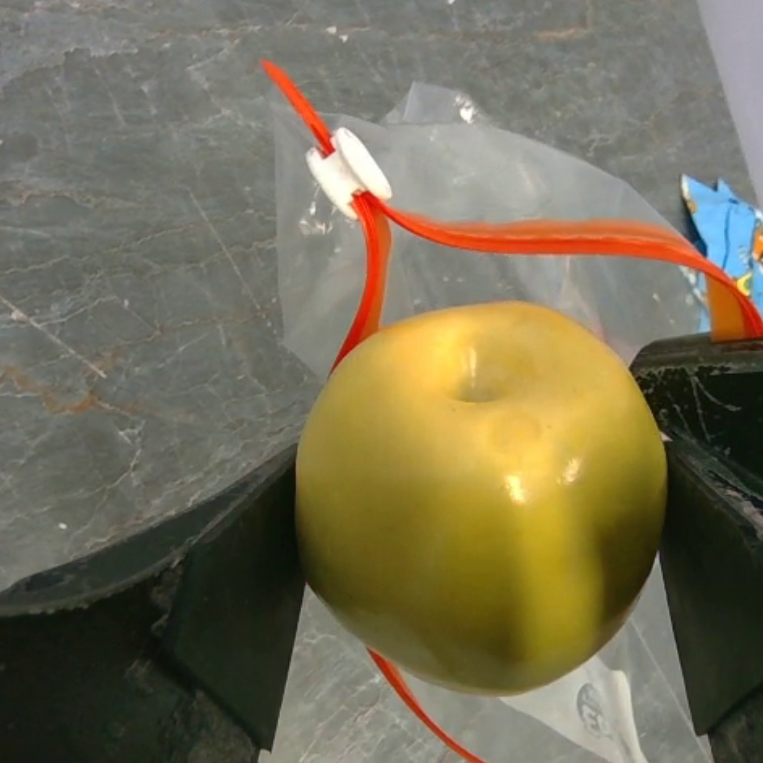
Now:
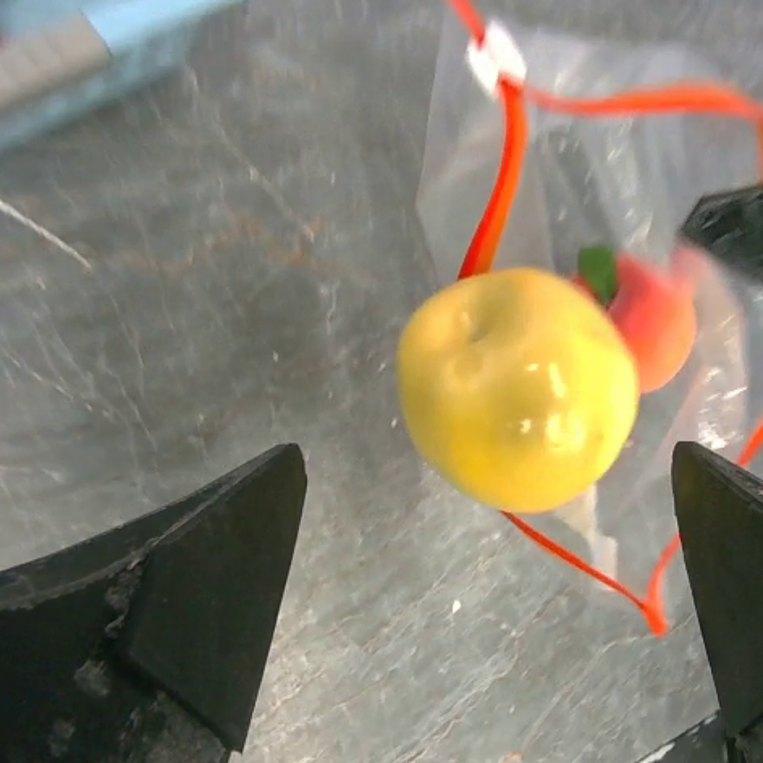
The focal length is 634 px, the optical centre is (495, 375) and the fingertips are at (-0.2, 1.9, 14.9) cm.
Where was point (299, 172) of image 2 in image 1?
[80, 303]
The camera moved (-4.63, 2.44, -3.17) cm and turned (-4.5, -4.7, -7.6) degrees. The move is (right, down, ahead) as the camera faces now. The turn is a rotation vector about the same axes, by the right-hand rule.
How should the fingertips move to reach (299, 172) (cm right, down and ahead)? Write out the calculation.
In image 1: (80, 303)
Lens distortion: small
Corrected for the turn = (80, 303) rotated by (4.5, 4.7, 7.6) degrees = (161, 207)
Shift in x = 161 - 299 = -138 px
Pixels from centre = 161 - 495 = -334 px
Depth = (focal length * move right - pixels from centre * move ahead) / shift = (634 * (-4.63) - (-334) * (-3.17)) / (-138) = (-2935.42 - 1058.78) / (-138) = -3994.2 / (-138) = 28.9 cm
Right of the camera = (x - centre x) * depth / focal length = (299 - 495) * 28.9 / 634 = -8.9 cm
Down from the camera = (y - centre y) * depth / focal length = (172 - 375) * 28.9 / 634 = -9.3 cm
Offset = (right, down, depth) - fingertips = (-8.9, -9.3, 28.9) - (-0.2, 1.9, 14.9) = (-8.7, -11.2, 14.0) cm
Between the fingers? no
